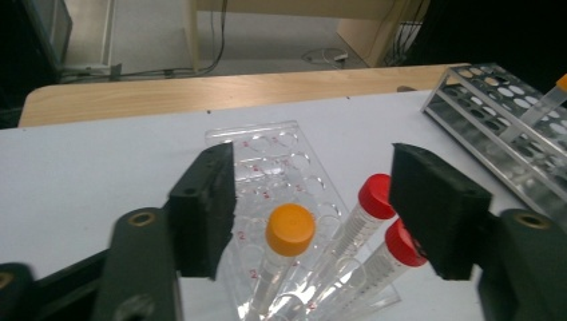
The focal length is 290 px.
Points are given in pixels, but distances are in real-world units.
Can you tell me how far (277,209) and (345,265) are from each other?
70mm

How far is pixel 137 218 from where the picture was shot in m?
0.07

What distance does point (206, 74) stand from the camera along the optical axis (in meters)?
1.59

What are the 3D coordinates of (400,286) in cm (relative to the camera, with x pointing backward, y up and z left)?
(-24.2, -10.6, -9.8)

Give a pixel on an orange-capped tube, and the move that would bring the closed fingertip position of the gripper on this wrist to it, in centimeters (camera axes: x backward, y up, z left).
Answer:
(290, 228), offset (-1.1, -2.7, 0.7)

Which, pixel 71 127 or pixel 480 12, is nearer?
pixel 71 127

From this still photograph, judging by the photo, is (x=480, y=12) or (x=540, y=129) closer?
(x=540, y=129)

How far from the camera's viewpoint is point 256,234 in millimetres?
177

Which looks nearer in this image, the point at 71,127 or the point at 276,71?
the point at 71,127

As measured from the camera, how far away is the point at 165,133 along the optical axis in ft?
1.03

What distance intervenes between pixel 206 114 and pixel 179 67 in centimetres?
141.9

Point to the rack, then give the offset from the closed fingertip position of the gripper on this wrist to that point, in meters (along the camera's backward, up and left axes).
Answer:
(268, 150), offset (-0.113, 0.010, 0.022)

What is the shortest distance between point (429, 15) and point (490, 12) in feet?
0.81

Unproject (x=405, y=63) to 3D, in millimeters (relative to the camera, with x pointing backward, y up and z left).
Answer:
(-1498, 504, -634)

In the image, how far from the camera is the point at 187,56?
1686mm

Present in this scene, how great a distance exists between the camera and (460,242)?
2.72 inches

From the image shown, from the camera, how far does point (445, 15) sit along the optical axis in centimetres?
127.5

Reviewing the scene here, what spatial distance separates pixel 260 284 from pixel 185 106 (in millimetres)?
288

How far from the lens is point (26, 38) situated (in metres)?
1.03
